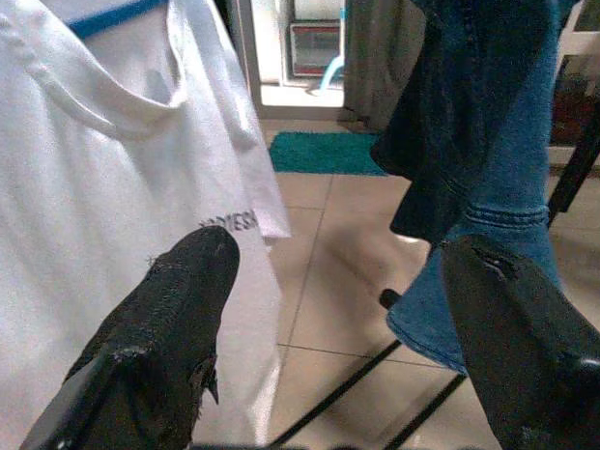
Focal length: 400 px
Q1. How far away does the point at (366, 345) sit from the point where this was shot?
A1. 93.0 centimeters or so.

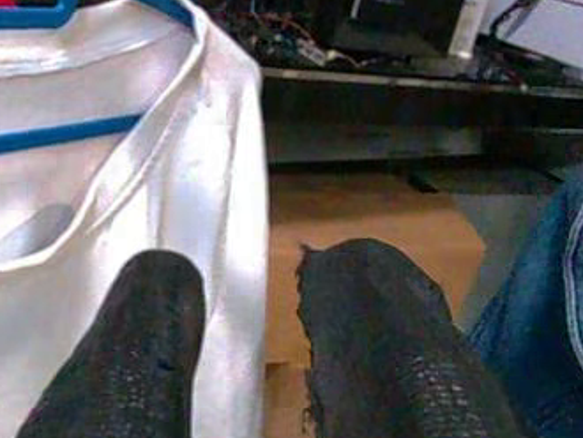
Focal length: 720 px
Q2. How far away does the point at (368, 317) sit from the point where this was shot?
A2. 8.1 centimeters or so.

